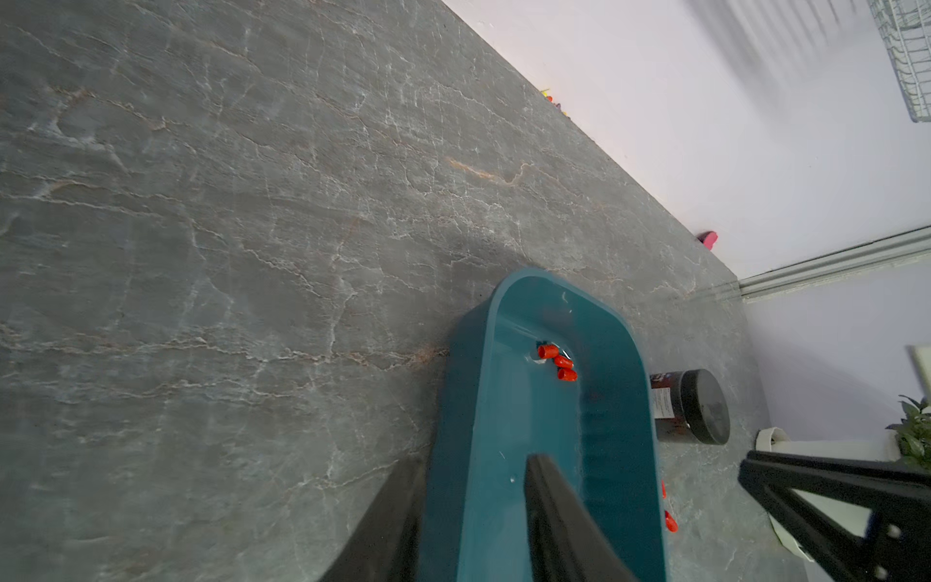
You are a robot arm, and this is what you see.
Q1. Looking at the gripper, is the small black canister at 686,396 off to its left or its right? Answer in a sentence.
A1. To line up with the small black canister at 686,396, the gripper must shift right.

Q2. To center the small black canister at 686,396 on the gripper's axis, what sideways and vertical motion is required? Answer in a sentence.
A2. To center the small black canister at 686,396 on the tool axis, the gripper moves 216 millimeters to the right and 149 millimeters down.

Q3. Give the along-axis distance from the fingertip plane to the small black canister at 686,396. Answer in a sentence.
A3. For the fingertips to be even with the small black canister at 686,396, the arm must advance 181 millimeters.

